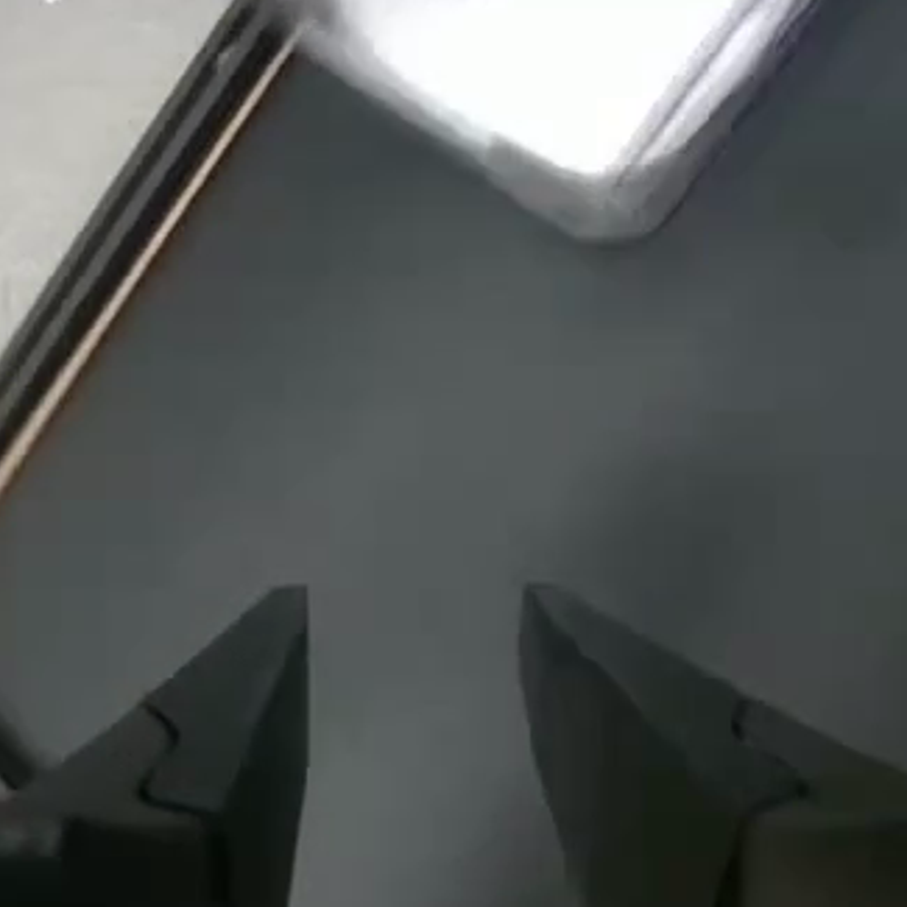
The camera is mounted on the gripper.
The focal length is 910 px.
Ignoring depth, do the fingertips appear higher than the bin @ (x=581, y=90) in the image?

No.

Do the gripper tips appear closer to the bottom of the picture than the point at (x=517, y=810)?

No.

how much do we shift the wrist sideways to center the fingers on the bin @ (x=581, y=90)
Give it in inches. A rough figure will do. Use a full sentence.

The side-to-side move that centers the gripper on the bin @ (x=581, y=90) is 3 inches right.

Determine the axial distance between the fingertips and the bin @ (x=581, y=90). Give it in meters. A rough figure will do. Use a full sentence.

The axial distance from the jaws to the bin @ (x=581, y=90) is 0.26 meters.

